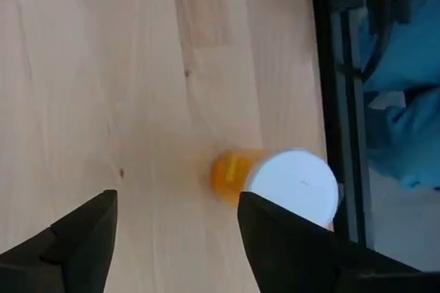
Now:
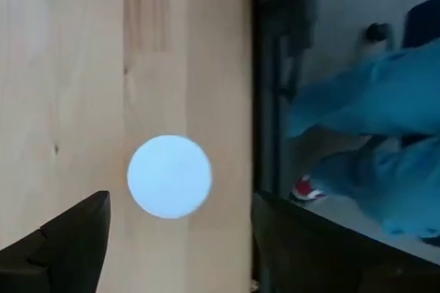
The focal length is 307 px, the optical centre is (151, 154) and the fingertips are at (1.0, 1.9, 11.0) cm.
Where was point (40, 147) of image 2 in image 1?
[102, 176]
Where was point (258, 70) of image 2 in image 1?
[327, 51]
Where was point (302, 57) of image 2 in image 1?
[383, 34]
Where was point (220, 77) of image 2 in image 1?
[289, 64]
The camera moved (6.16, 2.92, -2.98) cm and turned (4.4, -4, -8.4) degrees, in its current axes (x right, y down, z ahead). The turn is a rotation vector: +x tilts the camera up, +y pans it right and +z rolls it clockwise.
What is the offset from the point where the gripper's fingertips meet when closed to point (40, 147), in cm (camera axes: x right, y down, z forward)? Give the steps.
Same point in image 1: (102, 176)
Lens distortion: small
Without the rotation = (102, 176) rotated by (-4.4, 4, 8.4) degrees = (119, 194)
Shift in x = 119 − 40 = 79 px
Pixels from centre = 119 − 151 = -32 px
Depth = (focal length × move right − pixels from centre × move ahead) / shift = (307 × 6.16 − (-32) × (-2.98)) / 79 = (1891.12 − 95.36) / 79 = 1795.76 / 79 = 22.7 cm
Right of the camera = (x − centre x) × depth / focal length = (40 − 151) × 22.7 / 307 = -8.2 cm
Down from the camera = (y − centre y) × depth / focal length = (147 − 154) × 22.7 / 307 = -0.5 cm
Offset = (right, down, depth) − fingertips = (-8.2, -0.5, 22.7) − (1.0, 1.9, 11.0) = (-9.2, -2.4, 11.7) cm
If I closed now, would that point be between the fingertips? no
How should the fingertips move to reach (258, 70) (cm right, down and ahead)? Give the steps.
Same point in image 1: (327, 51)
Lens distortion: small
Without the rotation = (327, 51) rotated by (-4.4, 4, 8.4) degrees = (365, 101)
Shift in x = 365 − 258 = 107 px
Pixels from centre = 365 − 151 = 214 px
Depth = (focal length × move right − pixels from centre × move ahead) / shift = (307 × 6.16 − 214 × (-2.98)) / 107 = (1891.12 − (-637.72)) / 107 = 2528.84 / 107 = 23.6 cm
Right of the camera = (x − centre x) × depth / focal length = (258 − 151) × 23.6 / 307 = 8.2 cm
Down from the camera = (y − centre y) × depth / focal length = (70 − 154) × 23.6 / 307 = -6.5 cm
Offset = (right, down, depth) − fingertips = (8.2, -6.5, 23.6) − (1.0, 1.9, 11.0) = (7.2, -8.4, 12.6) cm
If I closed now, would that point be between the fingertips? no
